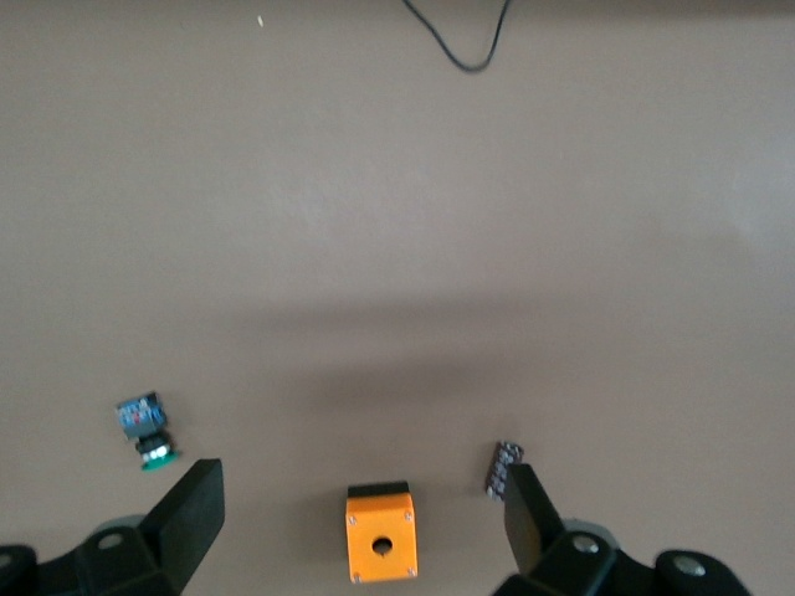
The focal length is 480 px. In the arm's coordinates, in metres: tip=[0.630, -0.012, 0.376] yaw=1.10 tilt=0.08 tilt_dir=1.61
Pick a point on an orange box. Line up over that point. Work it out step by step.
Orange box: at (379, 512)
Where the gripper would land: (364, 327)
Offset right in the picture ≈ 0.010 m
Offset up in the picture ≈ -0.189 m
Picture right, in the arm's axes = (cos(yaw), sin(yaw)) = (cos(1.10), sin(1.10)) = (0.454, 0.891)
Picture up, in the arm's axes = (-sin(yaw), cos(yaw)) = (-0.891, 0.454)
Move = offset right · picture right + offset up · picture up = 0.010 · (0.454, 0.891) + (-0.189) · (-0.891, 0.454) = (0.173, -0.077) m
Goal = tip + move = (0.630, -0.012) + (0.173, -0.077) = (0.803, -0.089) m
Distance to move = √(0.173² + (-0.077)²) = 0.189 m
Lined up before the move (within 0.02 m)? 0.189 ≥ 0.02, so no
